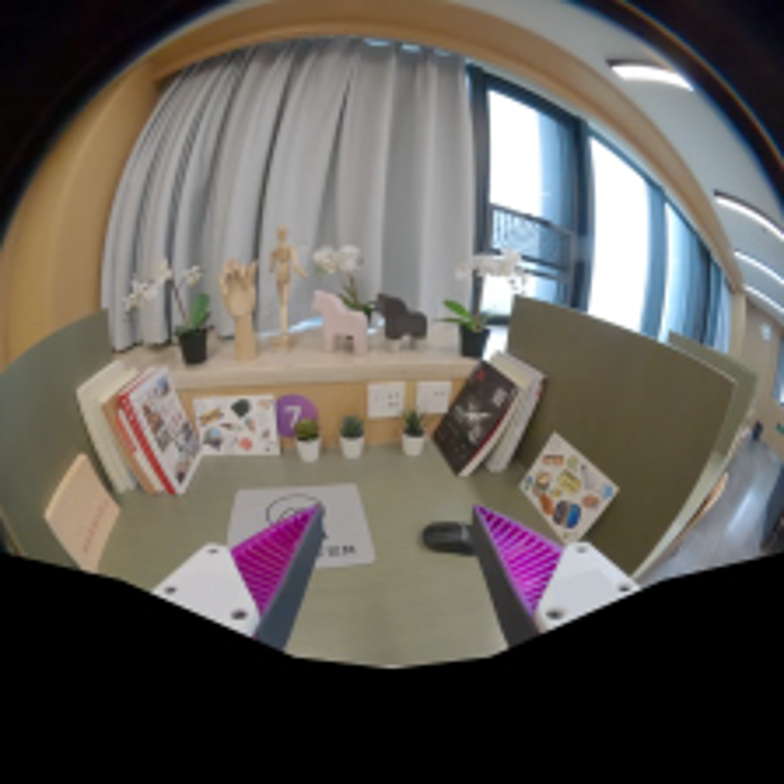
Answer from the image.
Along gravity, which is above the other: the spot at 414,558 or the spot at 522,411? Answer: the spot at 522,411
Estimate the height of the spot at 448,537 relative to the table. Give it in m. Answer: 0.032 m
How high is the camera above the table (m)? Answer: 0.429 m
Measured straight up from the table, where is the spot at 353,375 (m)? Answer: 0.182 m
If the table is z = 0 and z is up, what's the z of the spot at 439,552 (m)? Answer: 0.000 m
